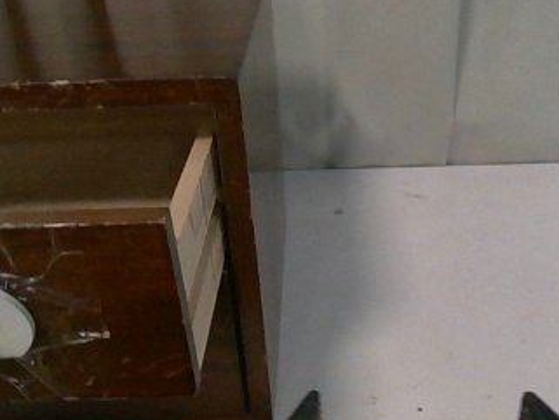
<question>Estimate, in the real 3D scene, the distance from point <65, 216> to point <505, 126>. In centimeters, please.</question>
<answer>52.5</answer>
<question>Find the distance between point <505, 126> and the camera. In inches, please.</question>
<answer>26.2</answer>
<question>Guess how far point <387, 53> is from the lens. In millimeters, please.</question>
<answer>627</answer>
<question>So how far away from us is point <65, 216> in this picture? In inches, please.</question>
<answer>9.3</answer>
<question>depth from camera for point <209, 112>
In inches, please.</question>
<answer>12.7</answer>
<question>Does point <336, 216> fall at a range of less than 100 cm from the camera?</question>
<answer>yes</answer>
